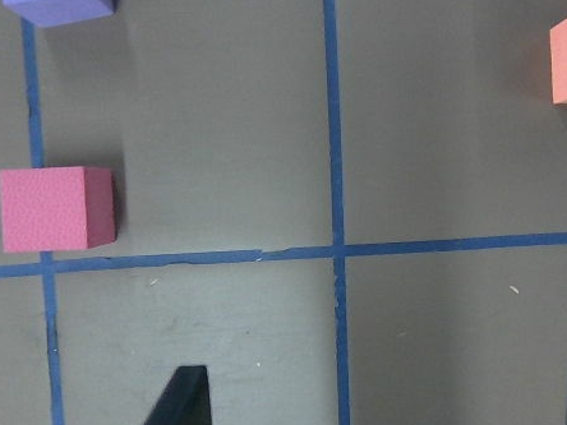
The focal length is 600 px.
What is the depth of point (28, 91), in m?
0.48
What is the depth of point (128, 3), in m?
0.47
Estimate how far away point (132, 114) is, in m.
0.48
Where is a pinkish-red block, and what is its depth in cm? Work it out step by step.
Location: (55, 208)
Opposite edges: (55, 167), (59, 249)
Size in pixels = √((59 - 55)² + (249 - 167)²) = 82 px
Actual size ≈ 5.9 cm
Distance from the camera = focal length × actual size / size in pixels = 600 × 5.9 / 82 = 43.2 cm
